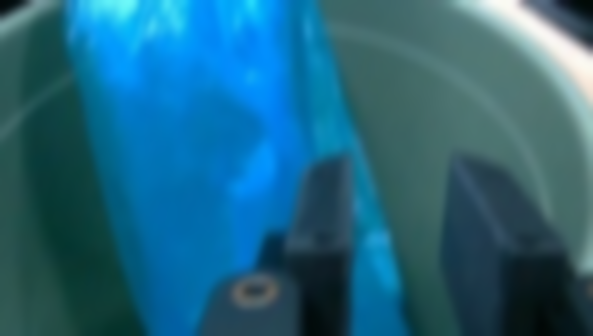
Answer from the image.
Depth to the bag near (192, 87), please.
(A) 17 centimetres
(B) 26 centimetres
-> (A) 17 centimetres
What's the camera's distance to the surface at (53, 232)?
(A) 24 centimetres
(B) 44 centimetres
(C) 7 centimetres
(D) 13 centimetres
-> (A) 24 centimetres
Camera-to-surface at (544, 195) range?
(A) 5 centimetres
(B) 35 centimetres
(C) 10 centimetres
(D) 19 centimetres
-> (D) 19 centimetres
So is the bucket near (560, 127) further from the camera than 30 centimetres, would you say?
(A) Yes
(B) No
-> (B) No
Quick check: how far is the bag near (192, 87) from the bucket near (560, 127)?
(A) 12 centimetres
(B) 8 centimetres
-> (A) 12 centimetres
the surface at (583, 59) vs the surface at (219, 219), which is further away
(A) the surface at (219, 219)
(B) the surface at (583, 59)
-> (B) the surface at (583, 59)
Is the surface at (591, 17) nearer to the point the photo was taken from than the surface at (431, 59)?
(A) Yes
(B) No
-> (B) No
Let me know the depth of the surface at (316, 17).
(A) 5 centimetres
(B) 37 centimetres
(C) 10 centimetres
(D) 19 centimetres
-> (D) 19 centimetres
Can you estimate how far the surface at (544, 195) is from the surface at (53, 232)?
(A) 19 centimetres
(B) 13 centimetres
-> (A) 19 centimetres
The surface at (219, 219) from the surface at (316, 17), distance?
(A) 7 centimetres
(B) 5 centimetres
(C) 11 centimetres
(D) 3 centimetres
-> (A) 7 centimetres
